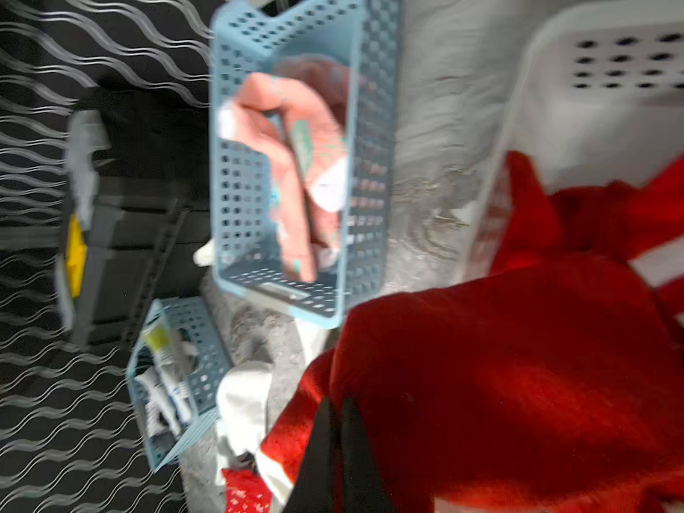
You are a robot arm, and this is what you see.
<question>Compared with the surface at (546, 162), is the surface at (6, 254) closer to the camera? True or false?</question>
<answer>False</answer>
<question>Compared with the surface at (257, 390), is the surface at (30, 325) closer to the camera? True or false?</question>
<answer>False</answer>
<question>Compared with the surface at (51, 300), is the surface at (513, 240) closer to the camera? True or false?</question>
<answer>True</answer>
